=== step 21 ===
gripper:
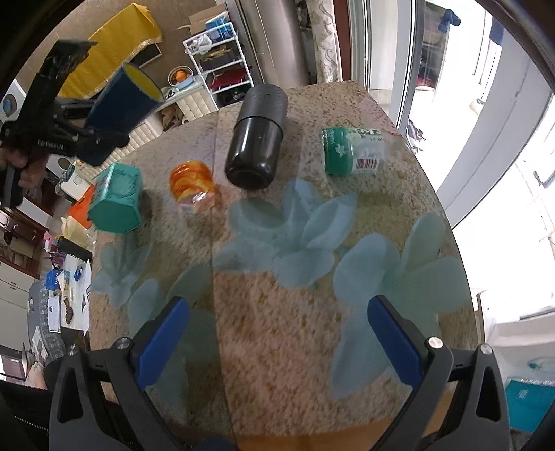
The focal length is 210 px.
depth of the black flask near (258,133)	255 millimeters.
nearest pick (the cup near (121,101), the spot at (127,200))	The cup near (121,101).
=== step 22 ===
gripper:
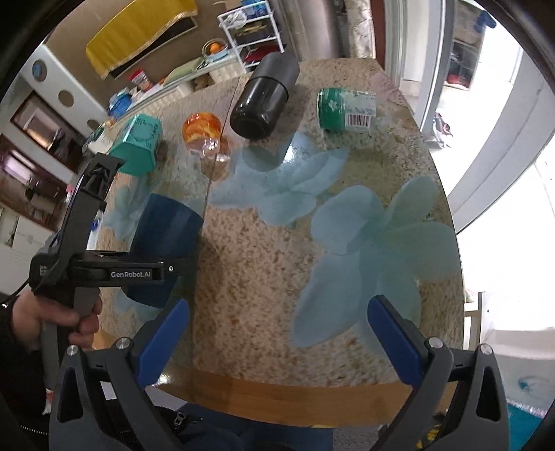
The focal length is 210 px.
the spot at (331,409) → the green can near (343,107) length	351 millimeters.
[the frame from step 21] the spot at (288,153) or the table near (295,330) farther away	The spot at (288,153).
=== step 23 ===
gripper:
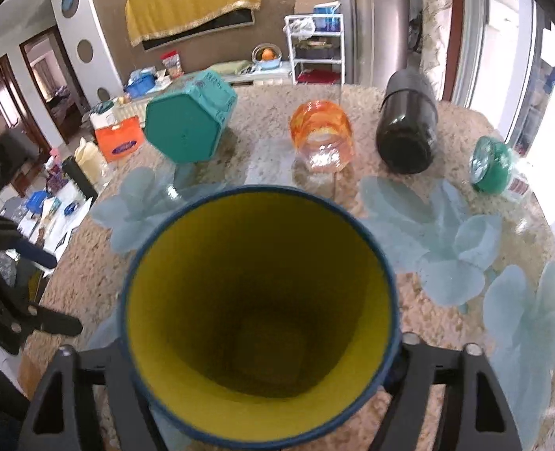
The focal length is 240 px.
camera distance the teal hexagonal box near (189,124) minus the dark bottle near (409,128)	55 millimeters.
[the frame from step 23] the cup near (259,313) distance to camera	148 millimeters.
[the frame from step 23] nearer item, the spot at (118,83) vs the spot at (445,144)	The spot at (445,144).
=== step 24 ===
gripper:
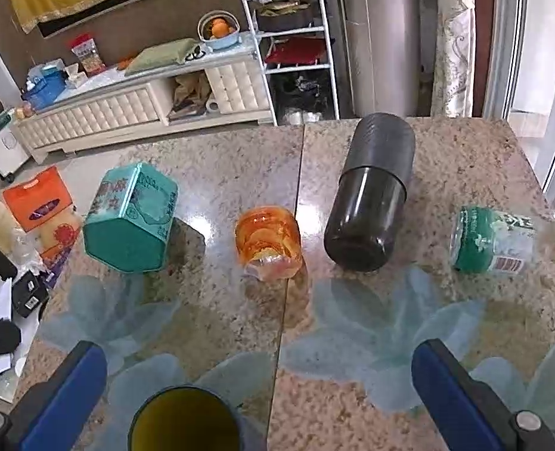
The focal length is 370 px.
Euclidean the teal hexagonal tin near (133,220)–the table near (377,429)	306 millimeters.
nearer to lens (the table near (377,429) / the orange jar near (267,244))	The table.
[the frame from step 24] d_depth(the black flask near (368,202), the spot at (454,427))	260 millimeters.
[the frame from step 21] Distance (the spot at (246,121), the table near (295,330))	273 millimeters.
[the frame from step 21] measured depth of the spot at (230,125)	378 millimeters.
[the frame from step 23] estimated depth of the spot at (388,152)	217 millimeters.
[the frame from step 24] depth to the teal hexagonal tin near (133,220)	356 millimeters.
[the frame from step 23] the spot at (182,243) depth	79 millimeters.
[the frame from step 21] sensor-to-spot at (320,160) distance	298 millimeters.
